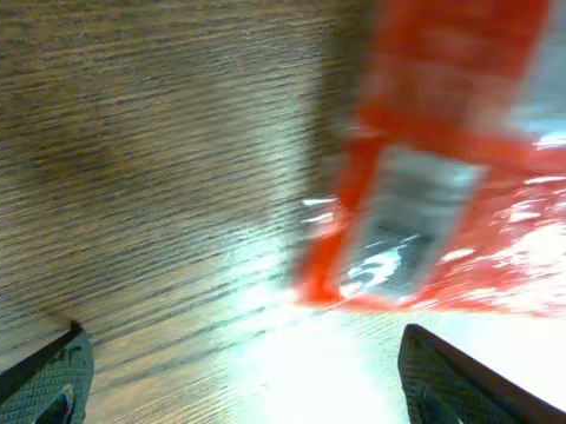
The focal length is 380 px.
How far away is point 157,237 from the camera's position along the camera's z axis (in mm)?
91

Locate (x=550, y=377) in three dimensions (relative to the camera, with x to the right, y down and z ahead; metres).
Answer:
(0.203, 0.127, 0.310)

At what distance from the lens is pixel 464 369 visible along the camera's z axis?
7.3 cm

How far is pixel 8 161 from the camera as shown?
0.068 metres

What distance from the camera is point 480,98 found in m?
0.113

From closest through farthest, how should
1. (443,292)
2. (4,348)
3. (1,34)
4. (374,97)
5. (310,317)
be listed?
(1,34), (4,348), (374,97), (310,317), (443,292)

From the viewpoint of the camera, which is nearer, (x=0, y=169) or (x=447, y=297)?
(x=0, y=169)

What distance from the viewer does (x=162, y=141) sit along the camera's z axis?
0.082 m

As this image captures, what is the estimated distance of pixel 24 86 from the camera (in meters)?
0.065

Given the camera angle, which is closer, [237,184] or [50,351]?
[50,351]

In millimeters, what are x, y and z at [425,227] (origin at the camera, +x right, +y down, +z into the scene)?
(47, 5, 132)

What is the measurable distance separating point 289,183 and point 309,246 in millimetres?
24

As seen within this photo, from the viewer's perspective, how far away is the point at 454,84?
0.109 m

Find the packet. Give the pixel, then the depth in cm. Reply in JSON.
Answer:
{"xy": [435, 177], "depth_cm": 12.3}

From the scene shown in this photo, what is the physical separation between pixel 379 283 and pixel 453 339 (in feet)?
0.266

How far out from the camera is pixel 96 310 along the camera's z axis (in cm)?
9.0

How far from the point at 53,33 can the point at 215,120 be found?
3.5 centimetres

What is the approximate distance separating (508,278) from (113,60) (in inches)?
6.95
